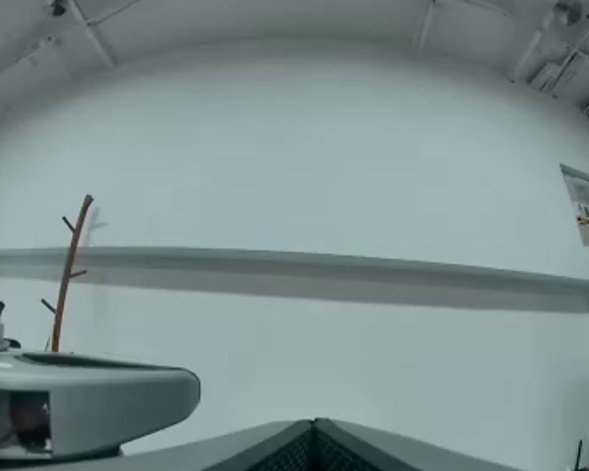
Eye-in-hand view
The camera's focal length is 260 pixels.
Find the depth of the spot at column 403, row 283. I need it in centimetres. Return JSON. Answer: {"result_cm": 108}
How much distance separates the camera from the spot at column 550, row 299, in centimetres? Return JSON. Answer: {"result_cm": 96}
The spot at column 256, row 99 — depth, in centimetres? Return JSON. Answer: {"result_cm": 146}
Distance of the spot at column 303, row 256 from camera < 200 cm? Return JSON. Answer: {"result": true}
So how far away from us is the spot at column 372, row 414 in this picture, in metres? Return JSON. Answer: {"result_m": 0.85}
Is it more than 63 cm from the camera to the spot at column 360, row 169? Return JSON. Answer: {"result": true}
